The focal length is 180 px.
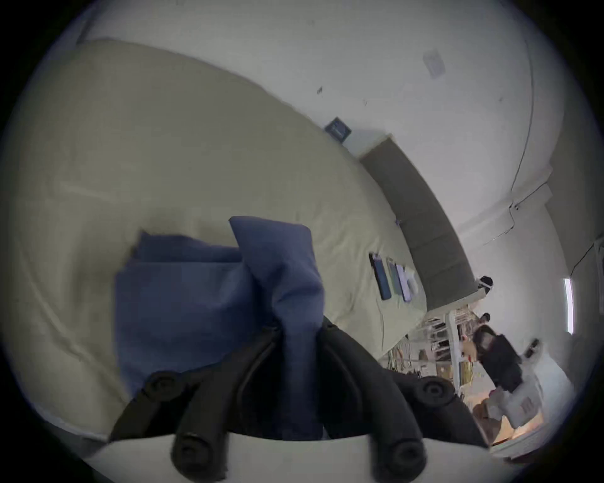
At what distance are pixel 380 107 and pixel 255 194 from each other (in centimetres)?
118.8

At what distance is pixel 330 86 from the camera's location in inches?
29.90

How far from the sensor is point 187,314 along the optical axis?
0.117 metres

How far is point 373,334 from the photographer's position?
360 mm

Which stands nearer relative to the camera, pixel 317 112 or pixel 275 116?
pixel 275 116

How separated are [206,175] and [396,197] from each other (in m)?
0.992

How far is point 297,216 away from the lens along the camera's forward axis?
34.5cm

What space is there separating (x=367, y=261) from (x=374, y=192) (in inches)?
21.56

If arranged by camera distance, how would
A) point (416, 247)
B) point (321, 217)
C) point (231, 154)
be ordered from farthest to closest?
point (416, 247) > point (321, 217) > point (231, 154)

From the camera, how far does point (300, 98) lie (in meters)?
0.811

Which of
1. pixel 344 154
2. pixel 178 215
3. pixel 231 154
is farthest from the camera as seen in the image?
pixel 344 154

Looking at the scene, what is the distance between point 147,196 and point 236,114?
1.166ft

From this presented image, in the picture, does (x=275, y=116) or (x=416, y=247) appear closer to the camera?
(x=275, y=116)

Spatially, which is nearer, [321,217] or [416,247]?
[321,217]

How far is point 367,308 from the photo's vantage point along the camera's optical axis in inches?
15.17

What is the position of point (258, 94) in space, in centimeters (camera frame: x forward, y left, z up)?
(58.8, 19.0, 64.1)

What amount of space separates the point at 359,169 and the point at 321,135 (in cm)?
29.6

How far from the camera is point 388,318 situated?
0.441m

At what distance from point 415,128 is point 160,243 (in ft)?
5.446

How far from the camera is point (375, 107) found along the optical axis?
2.971 feet

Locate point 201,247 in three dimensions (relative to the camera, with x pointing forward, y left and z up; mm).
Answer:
(160, 100, -5)

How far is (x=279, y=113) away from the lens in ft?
1.978

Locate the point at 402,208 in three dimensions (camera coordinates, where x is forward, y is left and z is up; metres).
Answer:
(0.892, -0.559, 0.193)
